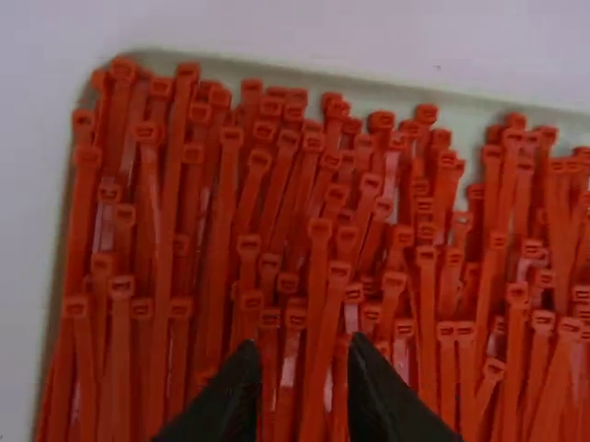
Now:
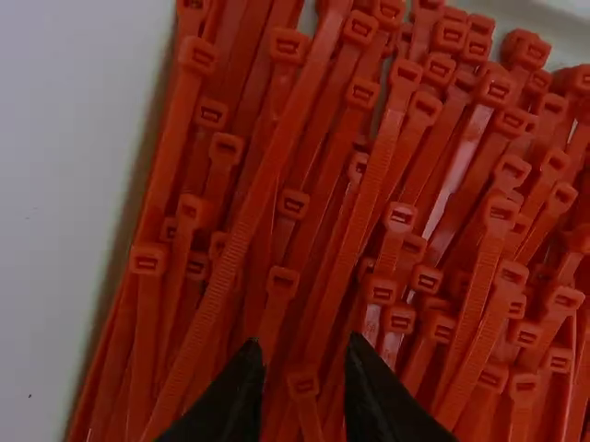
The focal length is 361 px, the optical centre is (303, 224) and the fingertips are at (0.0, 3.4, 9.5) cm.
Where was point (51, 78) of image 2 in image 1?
out of view
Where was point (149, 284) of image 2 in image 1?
[81, 325]
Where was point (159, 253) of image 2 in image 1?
[83, 301]
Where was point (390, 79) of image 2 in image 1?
[220, 142]
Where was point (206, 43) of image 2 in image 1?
[93, 147]
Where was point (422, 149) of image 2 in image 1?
[267, 191]
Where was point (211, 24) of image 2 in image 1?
[99, 133]
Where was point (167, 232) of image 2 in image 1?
[88, 284]
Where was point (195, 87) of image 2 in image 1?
[91, 179]
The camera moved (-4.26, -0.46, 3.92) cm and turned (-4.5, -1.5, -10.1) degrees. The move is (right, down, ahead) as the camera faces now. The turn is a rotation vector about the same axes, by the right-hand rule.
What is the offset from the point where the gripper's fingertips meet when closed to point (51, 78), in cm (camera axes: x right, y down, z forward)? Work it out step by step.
Same point in image 1: out of view, so can't triangulate
Estimated depth ≈ 10.4 cm
Right of the camera ≈ -7.4 cm
Down from the camera ≈ -4.3 cm
From the fingertips = (right, down, depth) - fingertips = (-7.4, -4.3, 10.4) - (0.0, 3.4, 9.5) = (-7.4, -7.7, 0.9) cm
If I closed now, would that point be between the fingertips? no
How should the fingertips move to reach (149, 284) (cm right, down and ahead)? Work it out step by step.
Same point in image 1: (81, 325)
Lens distortion: small
With the camera's turn undone = (81, 325) rotated by (4.5, 1.5, 10.1) degrees = (86, 256)
Parallax in x = 86 - 149 = -63 px
Pixels from centre = 86 - 303 = -217 px
Depth = (focal length × move right - pixels from centre × move ahead) / parallax = (361 × (-4.26) - (-217) × 3.92) / (-63) = (-1537.86 - (-850.64)) / (-63) = -687.22 / (-63) = 10.9 cm
Right of the camera = (x - centre x) × depth / focal length = (149 - 303) × 10.9 / 361 = -4.6 cm
Down from the camera = (y - centre y) × depth / focal length = (284 - 224) × 10.9 / 361 = 1.8 cm
From the fingertips = (right, down, depth) - fingertips = (-4.6, 1.8, 10.9) - (0.0, 3.4, 9.5) = (-4.6, -1.6, 1.4) cm
If I closed now, would that point be between the fingertips? no
